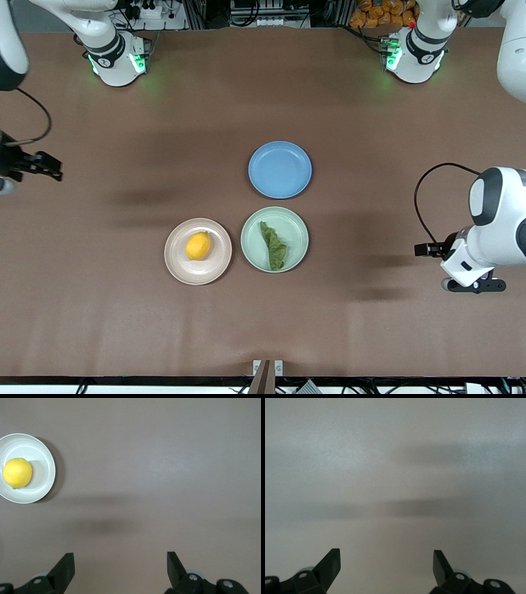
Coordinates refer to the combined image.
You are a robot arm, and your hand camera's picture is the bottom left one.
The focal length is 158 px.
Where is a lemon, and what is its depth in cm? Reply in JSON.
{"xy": [17, 473], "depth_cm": 41.4}
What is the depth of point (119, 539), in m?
0.478
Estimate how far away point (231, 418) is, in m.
0.435
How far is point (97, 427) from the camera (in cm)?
44.8
